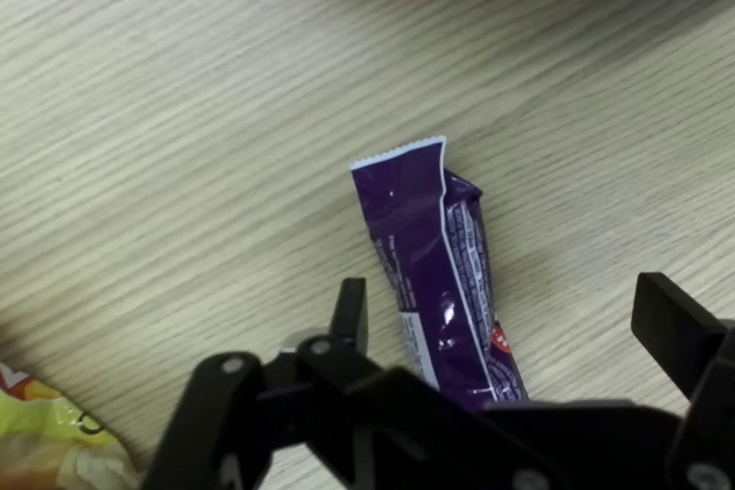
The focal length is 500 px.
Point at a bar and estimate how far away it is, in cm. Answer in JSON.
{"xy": [426, 271], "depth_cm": 16.4}
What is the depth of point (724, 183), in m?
0.199
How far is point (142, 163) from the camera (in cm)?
18.5
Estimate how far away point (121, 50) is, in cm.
18.1
